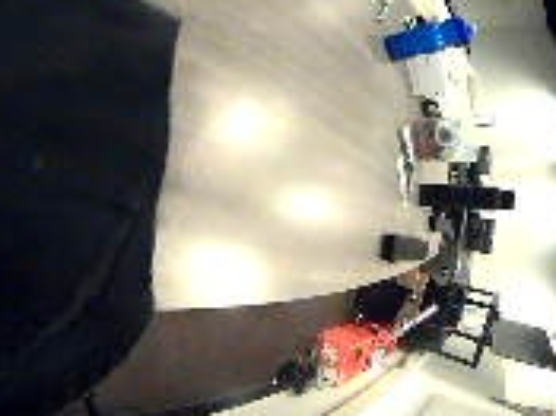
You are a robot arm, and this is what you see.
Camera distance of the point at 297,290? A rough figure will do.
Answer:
328 mm
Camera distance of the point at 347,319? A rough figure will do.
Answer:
1585 mm
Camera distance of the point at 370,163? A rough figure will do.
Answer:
423 mm
